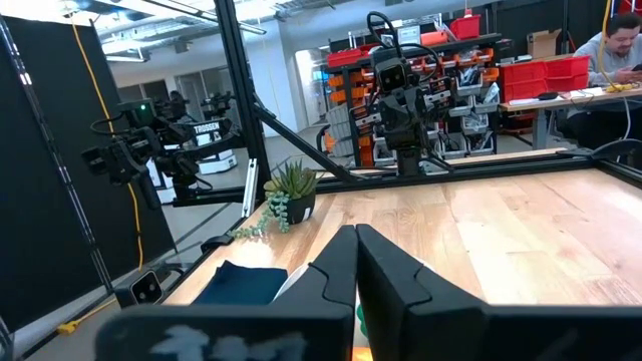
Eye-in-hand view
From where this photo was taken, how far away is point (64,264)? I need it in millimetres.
1851 mm.
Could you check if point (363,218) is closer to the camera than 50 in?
Yes.
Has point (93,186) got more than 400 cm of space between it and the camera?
No.
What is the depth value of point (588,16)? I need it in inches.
133.9 in.
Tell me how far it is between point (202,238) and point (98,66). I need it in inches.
54.0 in.
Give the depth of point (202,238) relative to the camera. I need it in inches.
101.2 in.
